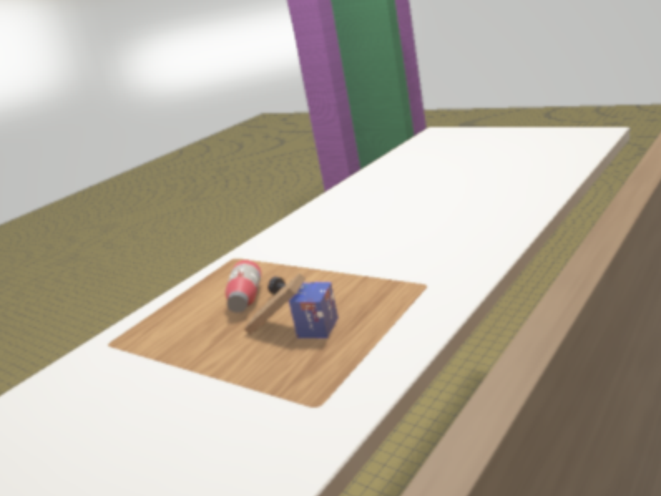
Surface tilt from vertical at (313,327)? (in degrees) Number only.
0
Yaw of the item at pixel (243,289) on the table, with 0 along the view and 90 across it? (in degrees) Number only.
6
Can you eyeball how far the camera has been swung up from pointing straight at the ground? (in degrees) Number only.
66
